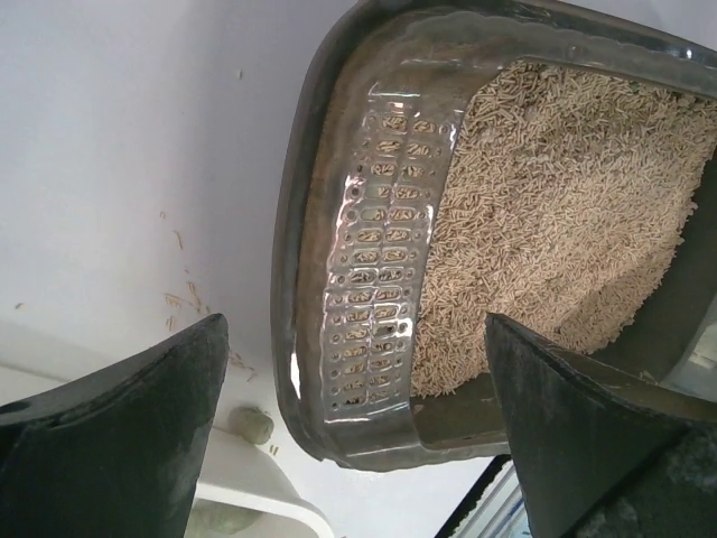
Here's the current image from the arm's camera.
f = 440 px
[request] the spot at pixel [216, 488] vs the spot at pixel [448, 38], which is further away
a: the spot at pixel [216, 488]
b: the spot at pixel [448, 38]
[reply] a
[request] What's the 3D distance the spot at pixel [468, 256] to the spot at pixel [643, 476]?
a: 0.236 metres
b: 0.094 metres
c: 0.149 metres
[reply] a
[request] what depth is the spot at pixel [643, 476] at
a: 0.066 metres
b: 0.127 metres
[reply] a
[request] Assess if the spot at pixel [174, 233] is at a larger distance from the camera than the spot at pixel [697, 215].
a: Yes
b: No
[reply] b
